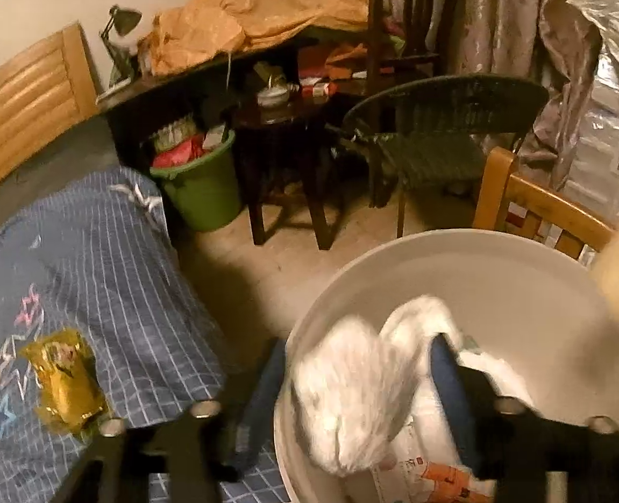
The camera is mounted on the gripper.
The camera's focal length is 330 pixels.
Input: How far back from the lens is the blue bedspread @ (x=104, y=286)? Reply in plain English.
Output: Close to 12 in.
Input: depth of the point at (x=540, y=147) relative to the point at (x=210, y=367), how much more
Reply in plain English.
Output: 22 in more distance.
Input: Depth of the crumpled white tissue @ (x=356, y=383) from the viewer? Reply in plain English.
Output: 4 in from the camera.
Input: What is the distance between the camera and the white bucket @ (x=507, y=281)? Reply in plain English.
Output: Close to 9 in.
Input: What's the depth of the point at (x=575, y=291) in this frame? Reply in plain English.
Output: It's roughly 7 in from the lens.
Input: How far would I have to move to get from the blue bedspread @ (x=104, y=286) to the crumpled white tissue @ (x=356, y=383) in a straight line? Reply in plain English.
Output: ~12 in
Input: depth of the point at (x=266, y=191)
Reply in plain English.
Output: Approximately 46 in.
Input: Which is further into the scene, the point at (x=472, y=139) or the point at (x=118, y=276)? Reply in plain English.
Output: Probably the point at (x=472, y=139).
